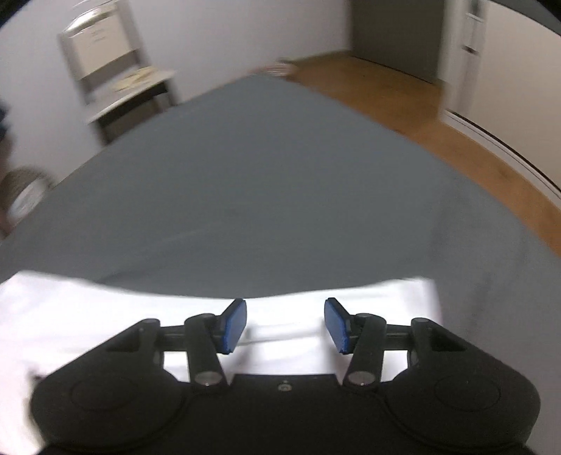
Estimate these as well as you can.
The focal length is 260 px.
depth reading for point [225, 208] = 27.3 cm.
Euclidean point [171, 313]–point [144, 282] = 5.5 cm.
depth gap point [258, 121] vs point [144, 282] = 12.4 cm.
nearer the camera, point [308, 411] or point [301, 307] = Point [308, 411].
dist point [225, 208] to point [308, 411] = 24.7 cm.
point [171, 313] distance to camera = 20.8 cm.
